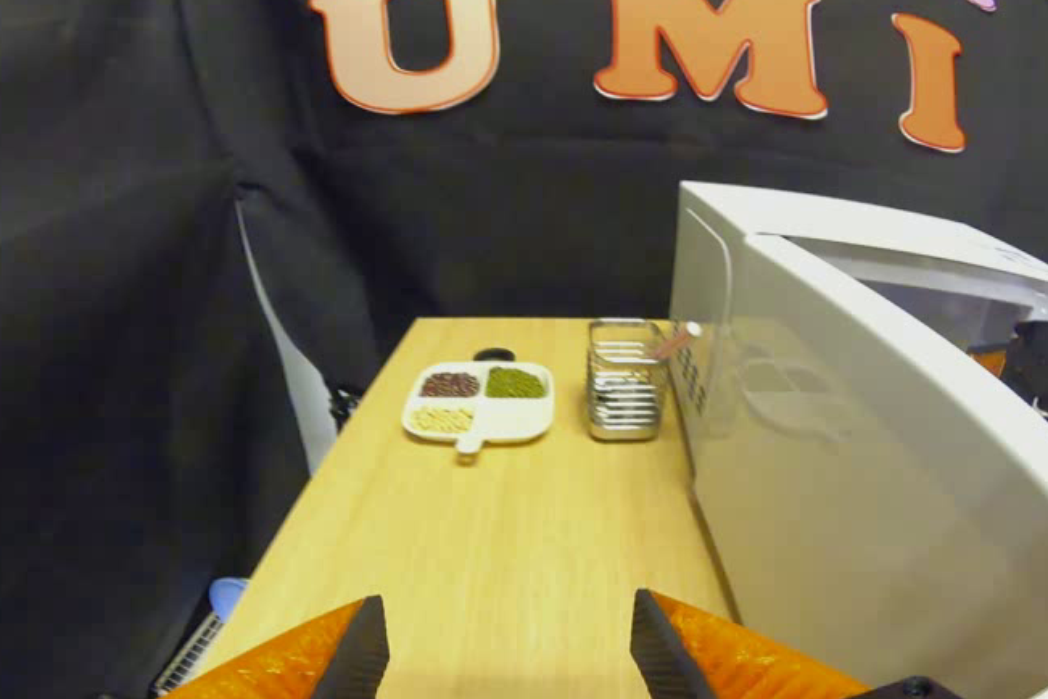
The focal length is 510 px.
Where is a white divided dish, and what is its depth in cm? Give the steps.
Location: (509, 421)
Opposite edges: (404, 408), (552, 408)
Apparent span = 552 − 404 = 148 px
Actual span ≈ 15.6 cm
Depth = focal length × actual span ÷ apparent span = 510 × 15.6 ÷ 148 = 53.8 cm
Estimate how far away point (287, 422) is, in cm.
103.0
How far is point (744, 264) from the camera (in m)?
0.298
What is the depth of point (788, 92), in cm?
54.6
